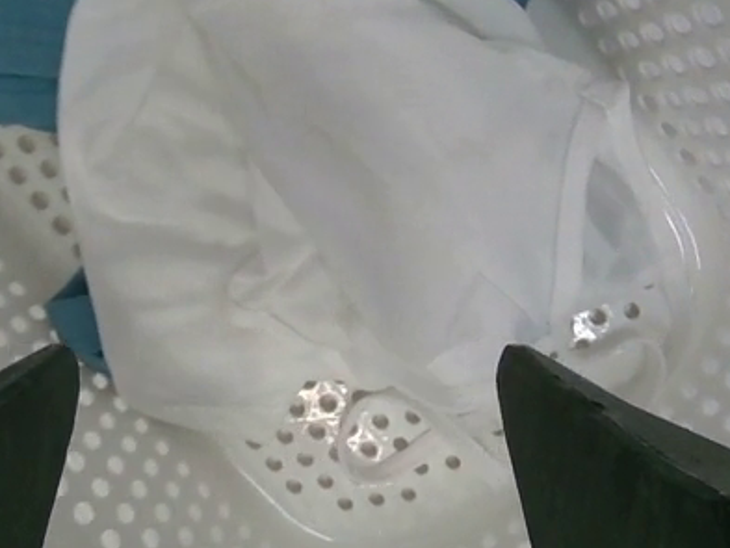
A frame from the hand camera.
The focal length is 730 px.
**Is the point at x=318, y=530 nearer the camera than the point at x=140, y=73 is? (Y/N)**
N

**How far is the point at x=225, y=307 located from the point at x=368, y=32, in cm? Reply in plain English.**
Around 9.9 cm, point to point.

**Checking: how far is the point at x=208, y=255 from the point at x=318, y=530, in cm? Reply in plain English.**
approx 12.1 cm

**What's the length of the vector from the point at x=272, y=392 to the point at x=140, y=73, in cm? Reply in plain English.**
~11.8 cm

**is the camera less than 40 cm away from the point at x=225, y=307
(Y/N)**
Y

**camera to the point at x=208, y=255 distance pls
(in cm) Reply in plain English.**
Roughly 23.3 cm from the viewpoint.

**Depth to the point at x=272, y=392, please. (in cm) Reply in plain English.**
It's roughly 25.9 cm from the lens.

